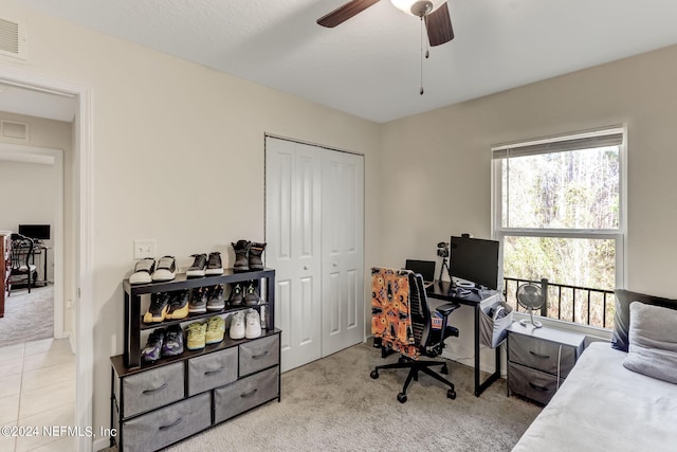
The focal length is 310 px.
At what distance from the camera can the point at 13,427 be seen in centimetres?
205

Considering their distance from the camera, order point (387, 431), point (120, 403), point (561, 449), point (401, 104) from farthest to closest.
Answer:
point (401, 104) → point (387, 431) → point (120, 403) → point (561, 449)

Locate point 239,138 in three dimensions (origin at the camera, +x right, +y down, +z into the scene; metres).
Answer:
(-0.80, -0.71, 2.52)

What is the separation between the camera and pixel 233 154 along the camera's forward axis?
2.48 meters

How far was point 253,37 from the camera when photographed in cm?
194

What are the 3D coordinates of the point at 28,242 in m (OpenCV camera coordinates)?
(-6.02, 0.33, 6.03)

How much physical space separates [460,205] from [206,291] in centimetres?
236

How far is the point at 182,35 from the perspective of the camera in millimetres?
1919

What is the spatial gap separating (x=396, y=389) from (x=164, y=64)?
2987 mm

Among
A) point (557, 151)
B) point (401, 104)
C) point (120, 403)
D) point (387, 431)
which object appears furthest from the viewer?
point (401, 104)

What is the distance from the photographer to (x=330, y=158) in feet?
10.5

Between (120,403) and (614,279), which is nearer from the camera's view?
(120,403)

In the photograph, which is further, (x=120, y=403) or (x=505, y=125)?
(x=505, y=125)

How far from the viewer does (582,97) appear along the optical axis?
91.9 inches

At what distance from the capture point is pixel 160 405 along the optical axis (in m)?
1.81

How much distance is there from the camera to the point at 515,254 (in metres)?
2.75

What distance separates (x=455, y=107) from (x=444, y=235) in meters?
1.26

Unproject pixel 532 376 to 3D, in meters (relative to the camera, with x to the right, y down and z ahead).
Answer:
(1.43, 1.10, 2.29)

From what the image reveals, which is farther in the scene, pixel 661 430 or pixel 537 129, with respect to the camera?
pixel 537 129

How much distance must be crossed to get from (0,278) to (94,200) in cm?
389

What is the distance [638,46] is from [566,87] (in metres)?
0.44

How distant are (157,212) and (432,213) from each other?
2.47 meters

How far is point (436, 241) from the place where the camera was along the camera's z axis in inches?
126
